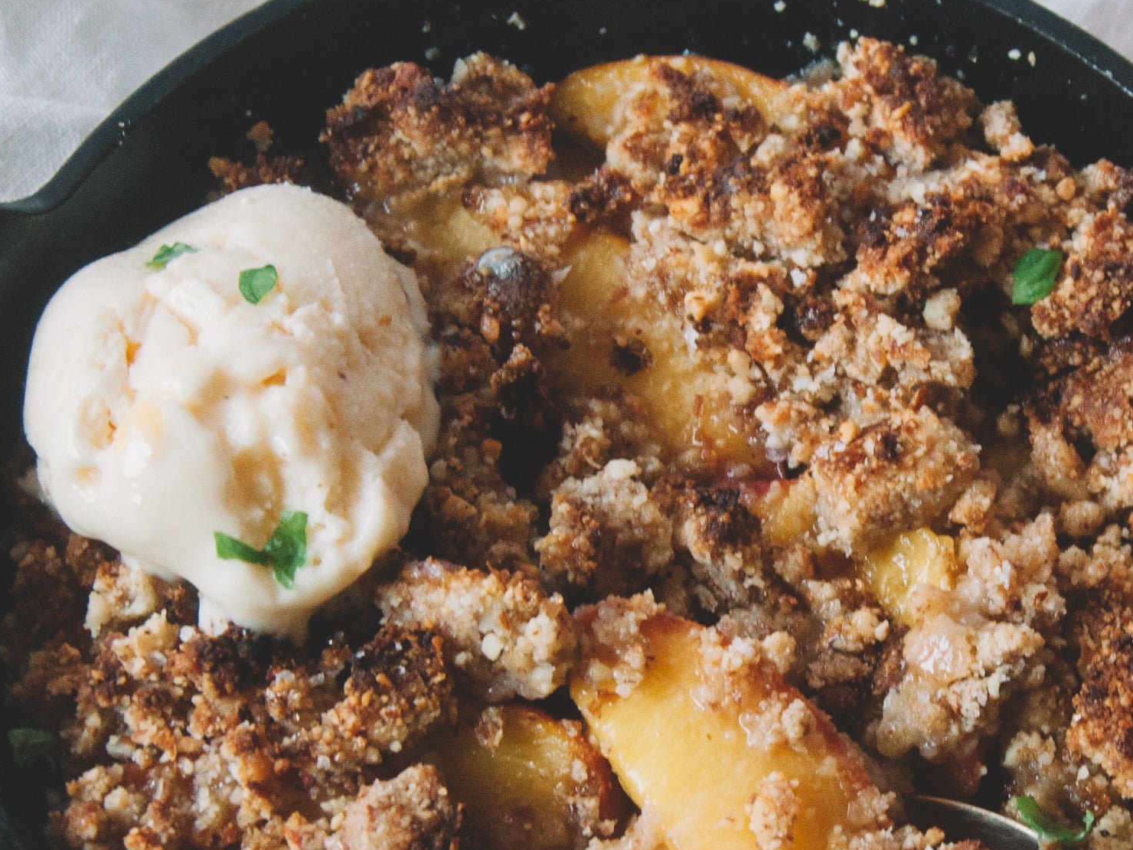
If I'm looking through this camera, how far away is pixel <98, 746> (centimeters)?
approx. 28.3 cm
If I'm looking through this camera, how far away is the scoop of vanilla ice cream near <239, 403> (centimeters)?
approx. 27.5 cm
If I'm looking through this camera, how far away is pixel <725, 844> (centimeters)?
approx. 27.0 cm
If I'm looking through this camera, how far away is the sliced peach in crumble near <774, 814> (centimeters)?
approx. 26.8 cm
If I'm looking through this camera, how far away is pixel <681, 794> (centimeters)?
approx. 27.2 cm
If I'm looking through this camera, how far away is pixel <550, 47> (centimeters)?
approx. 32.9 cm
